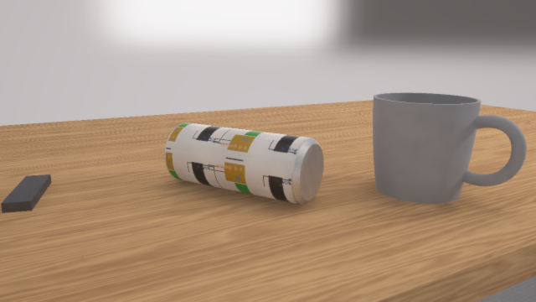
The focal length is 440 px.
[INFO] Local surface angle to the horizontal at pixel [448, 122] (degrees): 88 degrees
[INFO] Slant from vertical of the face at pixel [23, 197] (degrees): 89 degrees
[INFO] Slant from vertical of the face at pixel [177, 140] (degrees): 36 degrees
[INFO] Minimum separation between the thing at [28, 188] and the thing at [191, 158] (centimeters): 10 cm
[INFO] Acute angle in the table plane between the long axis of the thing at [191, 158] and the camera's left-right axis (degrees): 30 degrees
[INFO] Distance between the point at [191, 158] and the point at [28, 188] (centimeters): 13 cm
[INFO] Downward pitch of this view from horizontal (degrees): 13 degrees
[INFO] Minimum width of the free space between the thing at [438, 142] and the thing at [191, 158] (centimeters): 5 cm
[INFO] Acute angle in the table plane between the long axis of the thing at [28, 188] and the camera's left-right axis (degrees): 75 degrees
